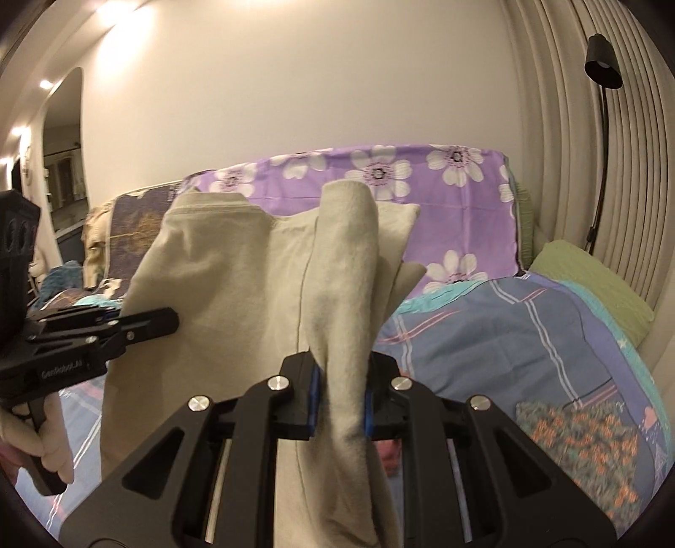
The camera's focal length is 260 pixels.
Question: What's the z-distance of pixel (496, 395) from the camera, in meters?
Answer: 0.365 meters from the camera.

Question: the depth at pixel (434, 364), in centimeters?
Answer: Its depth is about 48.8 centimeters.

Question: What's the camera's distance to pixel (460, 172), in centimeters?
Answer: It's roughly 87.1 centimeters from the lens.

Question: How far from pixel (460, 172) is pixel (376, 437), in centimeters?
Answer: That's roughly 101.3 centimeters.

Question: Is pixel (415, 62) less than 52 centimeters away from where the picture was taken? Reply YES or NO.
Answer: NO.

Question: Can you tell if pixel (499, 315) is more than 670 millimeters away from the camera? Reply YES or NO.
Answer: NO.

